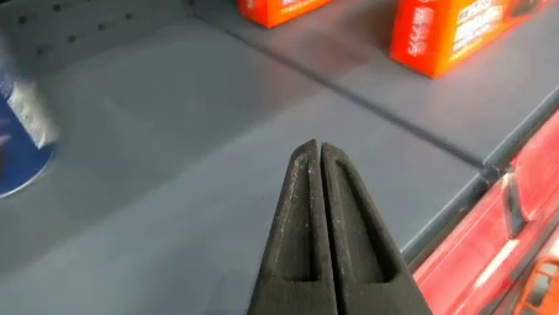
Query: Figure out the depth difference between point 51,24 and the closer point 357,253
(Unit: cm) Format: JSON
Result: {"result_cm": 22.8}
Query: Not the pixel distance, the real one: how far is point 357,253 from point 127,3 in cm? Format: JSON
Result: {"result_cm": 32.3}
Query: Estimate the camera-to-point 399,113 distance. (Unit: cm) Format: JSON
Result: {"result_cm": 26.2}
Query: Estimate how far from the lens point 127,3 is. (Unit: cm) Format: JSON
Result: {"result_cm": 33.7}
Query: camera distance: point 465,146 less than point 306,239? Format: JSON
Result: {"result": false}
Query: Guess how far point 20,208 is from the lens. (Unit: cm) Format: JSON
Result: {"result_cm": 22.2}
